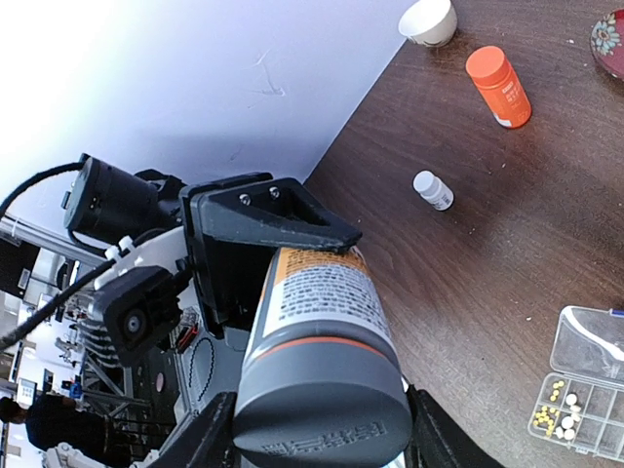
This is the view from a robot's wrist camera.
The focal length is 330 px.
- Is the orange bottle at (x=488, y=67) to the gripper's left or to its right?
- It's right for the orange bottle at (x=488, y=67).
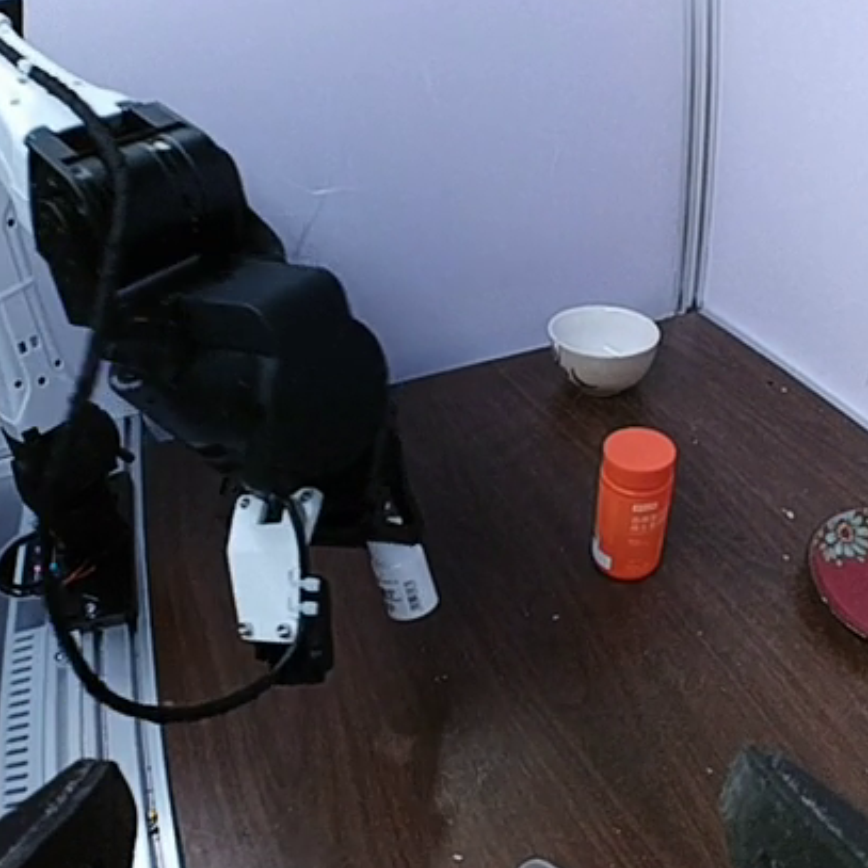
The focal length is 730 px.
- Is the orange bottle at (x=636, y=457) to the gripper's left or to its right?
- It's right for the orange bottle at (x=636, y=457).
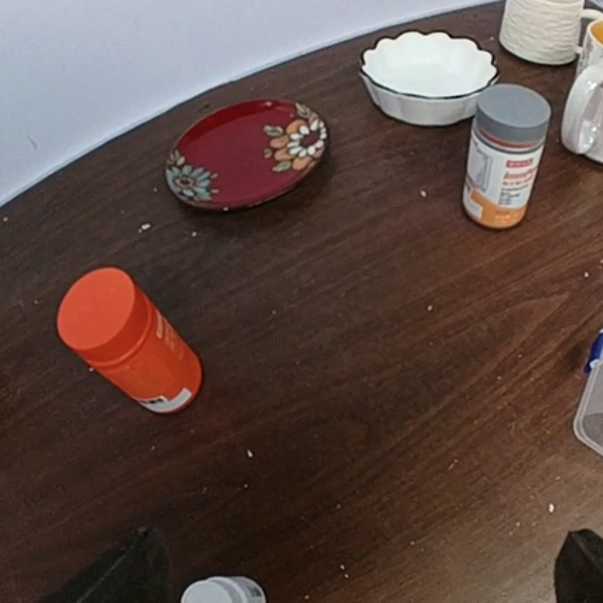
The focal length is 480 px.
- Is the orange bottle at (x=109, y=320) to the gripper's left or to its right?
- It's left for the orange bottle at (x=109, y=320).
